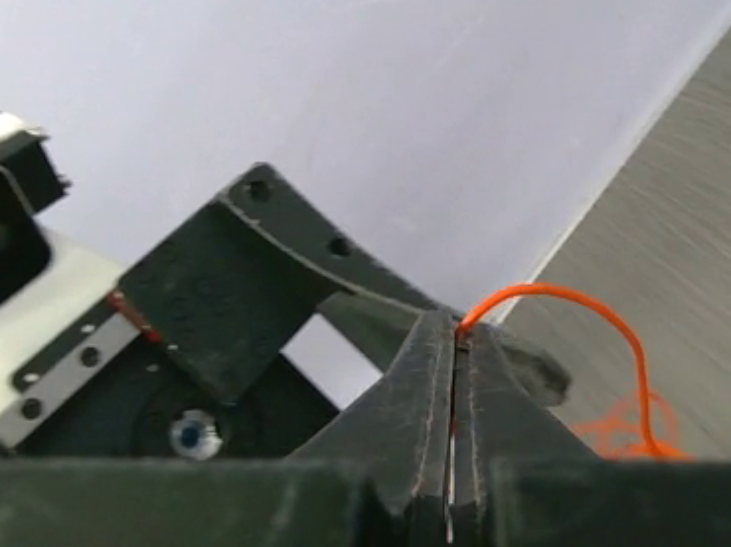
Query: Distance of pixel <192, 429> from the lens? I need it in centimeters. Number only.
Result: 24.0
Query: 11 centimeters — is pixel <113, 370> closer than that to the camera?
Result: no
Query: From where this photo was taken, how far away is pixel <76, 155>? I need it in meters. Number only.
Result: 0.630
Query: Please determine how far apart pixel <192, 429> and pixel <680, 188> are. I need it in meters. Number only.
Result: 0.486
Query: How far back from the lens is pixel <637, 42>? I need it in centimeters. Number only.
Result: 69.5
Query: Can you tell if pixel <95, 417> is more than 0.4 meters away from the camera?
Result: no
